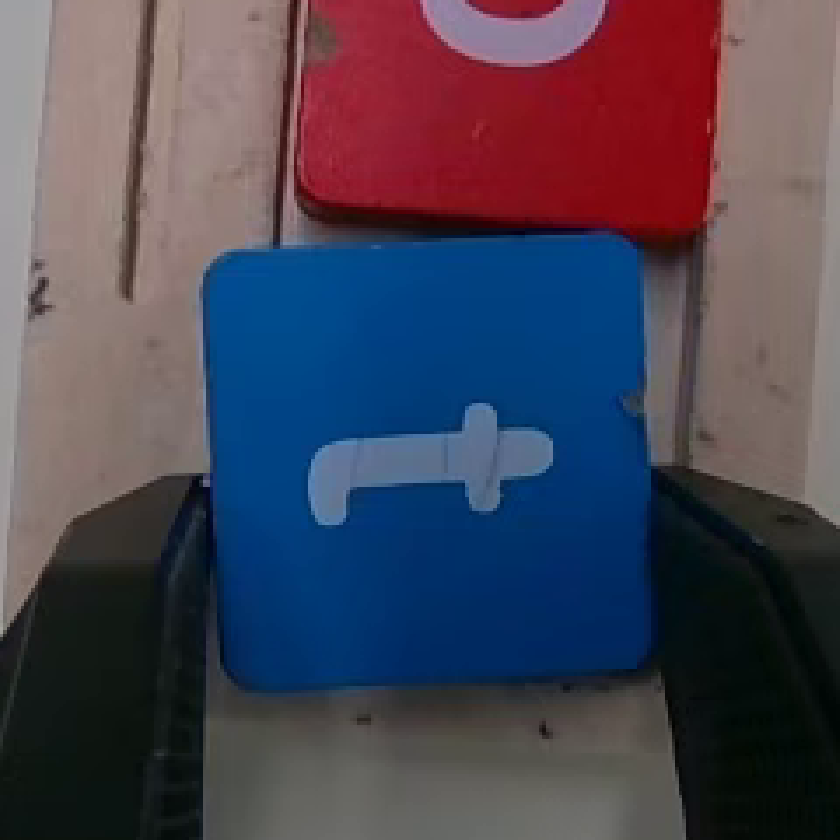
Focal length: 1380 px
<question>Could a parallel gripper set to 1 centimetre close around the blue block?</question>
<answer>no</answer>
